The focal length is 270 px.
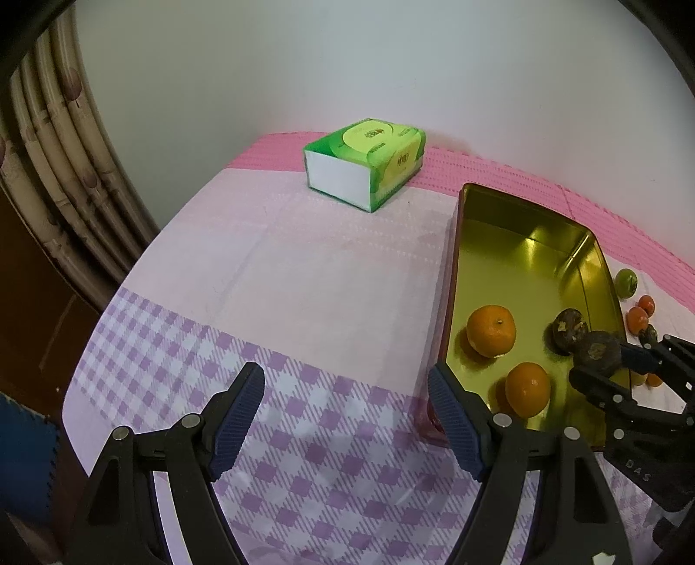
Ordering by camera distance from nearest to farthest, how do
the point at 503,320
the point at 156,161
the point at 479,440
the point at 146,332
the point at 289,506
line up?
the point at 479,440, the point at 289,506, the point at 503,320, the point at 146,332, the point at 156,161

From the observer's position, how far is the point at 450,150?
38.4cm

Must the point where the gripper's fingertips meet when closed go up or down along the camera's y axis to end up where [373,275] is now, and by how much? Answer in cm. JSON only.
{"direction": "up", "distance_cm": 5.2}

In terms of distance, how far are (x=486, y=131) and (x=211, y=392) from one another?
501mm

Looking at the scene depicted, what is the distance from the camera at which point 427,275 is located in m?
0.24

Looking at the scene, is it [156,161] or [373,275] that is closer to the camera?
[373,275]

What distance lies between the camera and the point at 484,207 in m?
0.25

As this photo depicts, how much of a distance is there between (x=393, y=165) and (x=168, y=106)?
23.89 inches

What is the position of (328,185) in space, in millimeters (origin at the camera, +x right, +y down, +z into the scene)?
(-20, -128, 296)

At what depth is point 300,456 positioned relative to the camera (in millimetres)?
156

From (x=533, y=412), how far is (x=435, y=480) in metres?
0.08

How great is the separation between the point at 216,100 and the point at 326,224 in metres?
0.44

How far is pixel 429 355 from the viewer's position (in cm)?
19.4

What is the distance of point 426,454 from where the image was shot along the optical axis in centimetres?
15.2

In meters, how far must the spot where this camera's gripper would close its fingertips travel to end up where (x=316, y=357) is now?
0.07

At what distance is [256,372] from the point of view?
10.2 centimetres

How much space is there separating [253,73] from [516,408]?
1.986 feet

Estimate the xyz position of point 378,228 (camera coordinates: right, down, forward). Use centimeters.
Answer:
(3.4, -6.9, 27.3)

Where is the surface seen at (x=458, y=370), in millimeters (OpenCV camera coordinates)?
(85, 57, 186)

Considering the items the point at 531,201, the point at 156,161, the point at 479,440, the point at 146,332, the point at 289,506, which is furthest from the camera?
the point at 156,161

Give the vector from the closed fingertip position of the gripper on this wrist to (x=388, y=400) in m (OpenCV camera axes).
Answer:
(0.030, 0.039, 0.046)

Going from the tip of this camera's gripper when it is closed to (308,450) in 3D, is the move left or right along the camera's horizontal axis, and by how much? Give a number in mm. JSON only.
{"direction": "left", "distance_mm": 25}

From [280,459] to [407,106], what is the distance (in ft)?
1.58

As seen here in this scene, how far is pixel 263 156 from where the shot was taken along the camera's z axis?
0.39 metres

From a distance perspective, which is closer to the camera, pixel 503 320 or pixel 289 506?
pixel 289 506

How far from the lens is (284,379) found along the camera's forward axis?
0.19 m
